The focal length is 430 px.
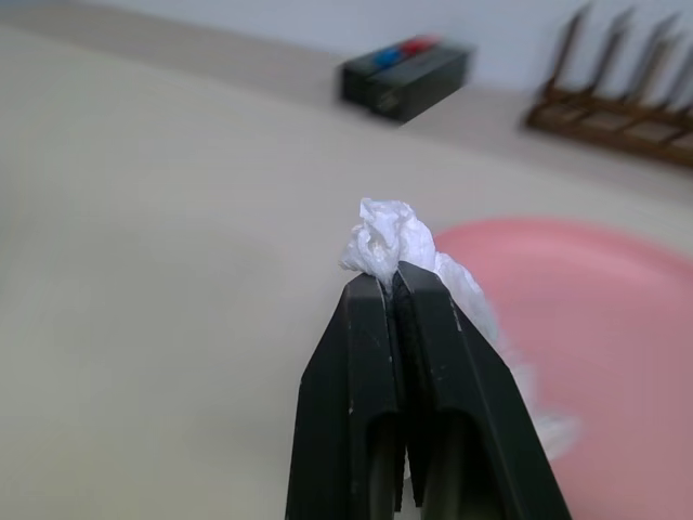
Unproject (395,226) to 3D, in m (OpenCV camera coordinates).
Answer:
(0.013, -0.008, 0.106)

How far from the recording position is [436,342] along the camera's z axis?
0.07 m

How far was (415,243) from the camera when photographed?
0.10 meters

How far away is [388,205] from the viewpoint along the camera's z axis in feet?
0.37

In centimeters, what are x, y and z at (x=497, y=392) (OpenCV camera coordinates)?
(2.3, 1.9, 6.2)

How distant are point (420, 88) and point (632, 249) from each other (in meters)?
0.27

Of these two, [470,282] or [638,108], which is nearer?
[470,282]

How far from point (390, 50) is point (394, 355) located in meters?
0.47

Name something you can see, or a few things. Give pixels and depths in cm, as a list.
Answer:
- white crumpled wad (383, 238): 10.2 cm

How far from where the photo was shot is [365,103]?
442 mm

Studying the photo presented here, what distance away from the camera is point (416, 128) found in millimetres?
426

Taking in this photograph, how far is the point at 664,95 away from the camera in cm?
45.8

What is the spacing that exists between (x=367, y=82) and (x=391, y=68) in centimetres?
3.4

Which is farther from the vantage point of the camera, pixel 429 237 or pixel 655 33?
pixel 655 33

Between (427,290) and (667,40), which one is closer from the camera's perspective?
(427,290)

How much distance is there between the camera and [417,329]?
68mm

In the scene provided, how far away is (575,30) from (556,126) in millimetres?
130

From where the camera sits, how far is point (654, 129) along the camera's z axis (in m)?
0.44
